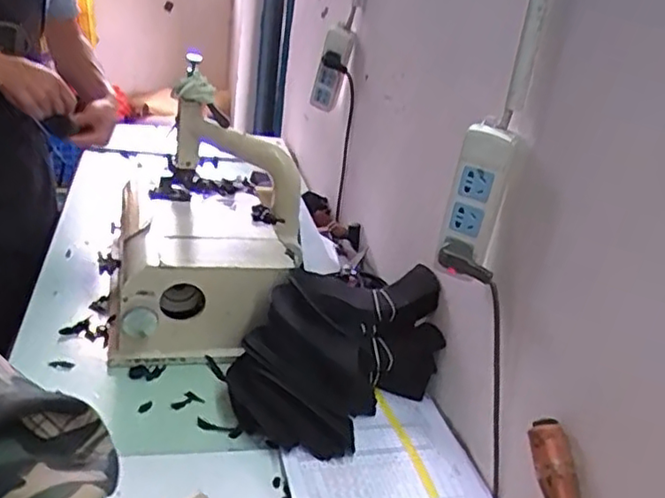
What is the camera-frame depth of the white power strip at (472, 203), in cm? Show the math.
Edge pixels: (490, 125), (463, 274)
True size across the view ≈ 16.2 cm
Size in the image = √((490 - 463)² + (274 - 125)²) = 151 px
Focal length ≈ 640 px
Distance from the camera = focal length · true size / size in the image = 640 · 16.2 / 151 = 68.7 cm
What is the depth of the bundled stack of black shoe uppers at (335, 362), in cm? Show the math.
Edge pixels: (226, 370), (436, 370)
True size across the view ≈ 27.1 cm
Size in the image = 436 - 226 = 210 px
Distance from the camera = focal length · true size / size in the image = 640 · 27.1 / 210 = 82.6 cm
